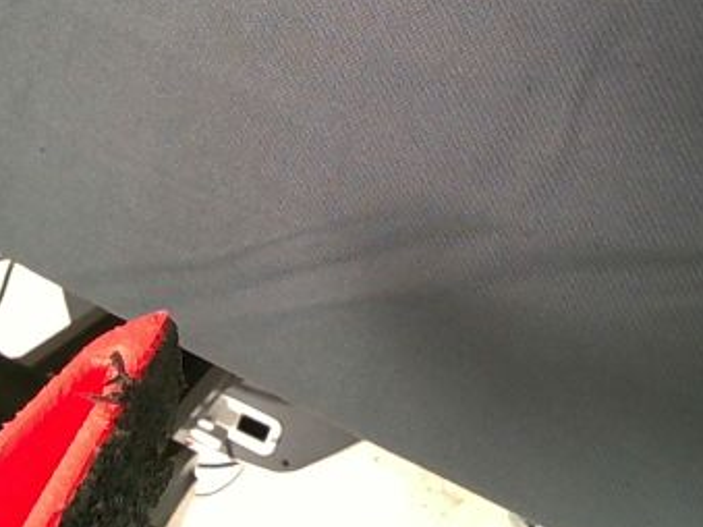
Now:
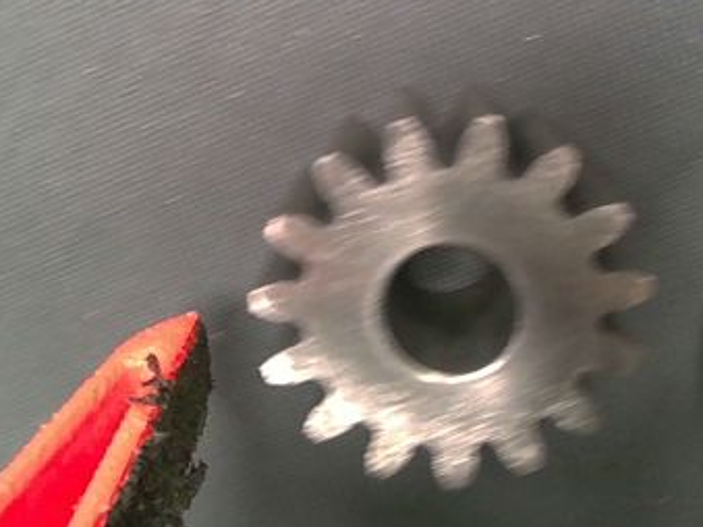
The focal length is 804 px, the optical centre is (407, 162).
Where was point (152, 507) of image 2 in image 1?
on the gripper
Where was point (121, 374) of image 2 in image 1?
on the gripper
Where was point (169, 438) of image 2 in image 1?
on the gripper
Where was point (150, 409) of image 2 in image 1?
on the gripper
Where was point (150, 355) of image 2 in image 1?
on the gripper
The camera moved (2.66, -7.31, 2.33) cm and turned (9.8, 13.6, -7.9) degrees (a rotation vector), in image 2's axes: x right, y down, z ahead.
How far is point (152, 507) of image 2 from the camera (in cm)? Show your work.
Match in image 1: it moves with the camera, so can't triangulate
Depth by eye ≈ 7.6 cm
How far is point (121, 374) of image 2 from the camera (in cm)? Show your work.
Match in image 1: it moves with the camera, so can't triangulate
Depth by eye ≈ 8.3 cm
